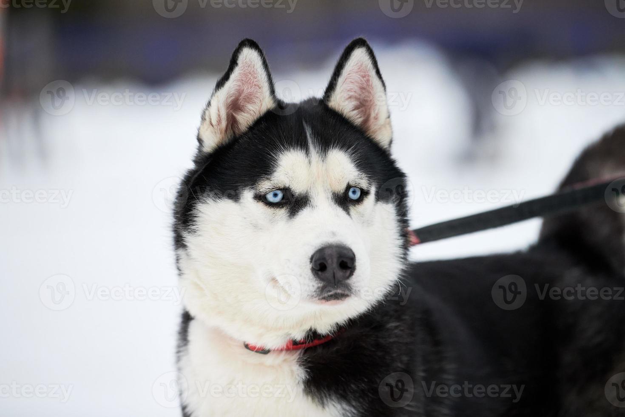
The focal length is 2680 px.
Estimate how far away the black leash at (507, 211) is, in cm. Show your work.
Edge pixels: (409, 240), (624, 185)
Real size ~ 17.7 cm
Size in pixels = sqrt((624 - 409)**2 + (240 - 185)**2) = 222 px
Distance from the camera = focal length * real size / size in pixels = 2680 * 17.7 / 222 = 213.7 cm
